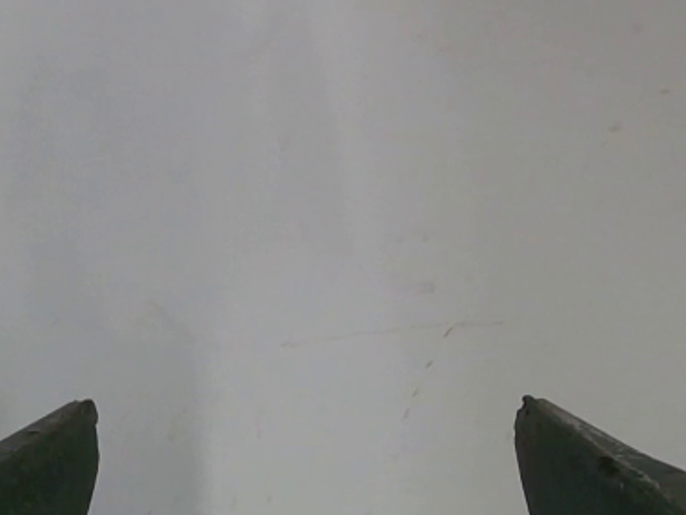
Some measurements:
- distance camera to the surface at (634, 341): 347 mm.
- distance camera to the surface at (346, 302): 333 mm.
- distance camera to the surface at (248, 202): 352 mm.
- distance camera to the surface at (46, 255): 321 mm.
- distance camera to the surface at (15, 95): 362 mm.
- distance camera to the surface at (208, 17): 408 mm.
- the surface at (46, 255)–the surface at (346, 302) distance: 139 mm.
- Distance (the surface at (634, 341), the surface at (208, 17)): 284 mm.
